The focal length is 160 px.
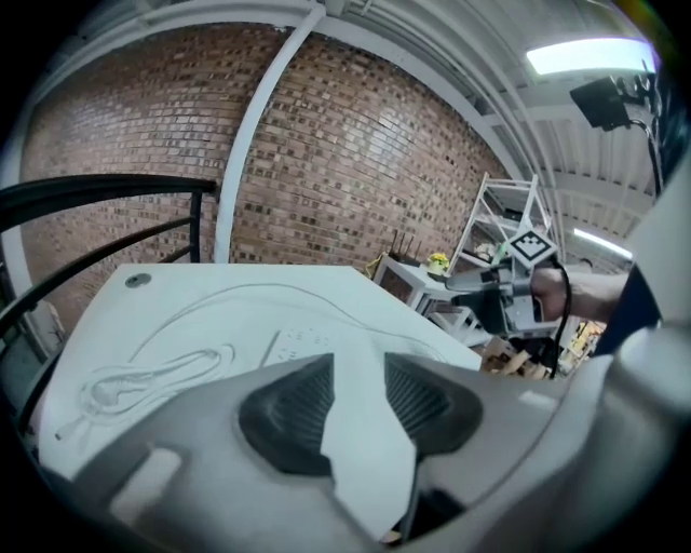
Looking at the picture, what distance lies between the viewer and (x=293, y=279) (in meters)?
0.454

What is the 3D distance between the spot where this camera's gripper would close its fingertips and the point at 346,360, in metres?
0.170

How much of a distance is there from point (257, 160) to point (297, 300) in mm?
1049

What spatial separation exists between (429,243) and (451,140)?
1022 millimetres

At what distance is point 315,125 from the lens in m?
0.840

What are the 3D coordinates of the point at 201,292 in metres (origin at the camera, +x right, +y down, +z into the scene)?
(-0.311, 0.035, 0.267)

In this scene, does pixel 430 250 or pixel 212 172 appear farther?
pixel 430 250

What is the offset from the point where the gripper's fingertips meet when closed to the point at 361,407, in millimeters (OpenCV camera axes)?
(6, 123, 72)

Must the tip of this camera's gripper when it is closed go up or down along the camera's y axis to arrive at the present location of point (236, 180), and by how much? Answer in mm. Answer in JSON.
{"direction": "up", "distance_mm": 609}

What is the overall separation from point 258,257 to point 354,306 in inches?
39.01

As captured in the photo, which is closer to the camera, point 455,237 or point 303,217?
point 303,217

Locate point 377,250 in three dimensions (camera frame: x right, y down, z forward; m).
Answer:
(0.224, -0.217, 1.360)

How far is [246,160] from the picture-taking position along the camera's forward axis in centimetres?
81.7

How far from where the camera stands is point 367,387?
21.6 cm

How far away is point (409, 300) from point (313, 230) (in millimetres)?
822

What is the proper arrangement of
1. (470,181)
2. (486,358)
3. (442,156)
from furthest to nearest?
(486,358), (470,181), (442,156)

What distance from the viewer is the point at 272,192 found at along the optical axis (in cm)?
95.8

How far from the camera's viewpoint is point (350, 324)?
0.351 metres

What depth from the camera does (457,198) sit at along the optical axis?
1368 millimetres

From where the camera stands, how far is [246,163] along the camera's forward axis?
826mm

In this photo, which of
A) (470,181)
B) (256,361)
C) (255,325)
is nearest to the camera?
(256,361)

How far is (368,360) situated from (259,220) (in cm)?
112.3

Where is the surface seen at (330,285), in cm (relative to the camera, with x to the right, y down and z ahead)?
(-6.2, 3.1, 49.5)

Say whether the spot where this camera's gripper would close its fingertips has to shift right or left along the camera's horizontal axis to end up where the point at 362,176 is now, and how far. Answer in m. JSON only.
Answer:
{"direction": "right", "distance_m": 0.073}

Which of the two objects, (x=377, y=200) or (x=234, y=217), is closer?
(x=234, y=217)

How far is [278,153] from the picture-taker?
86.0cm

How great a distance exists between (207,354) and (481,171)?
2.333 metres
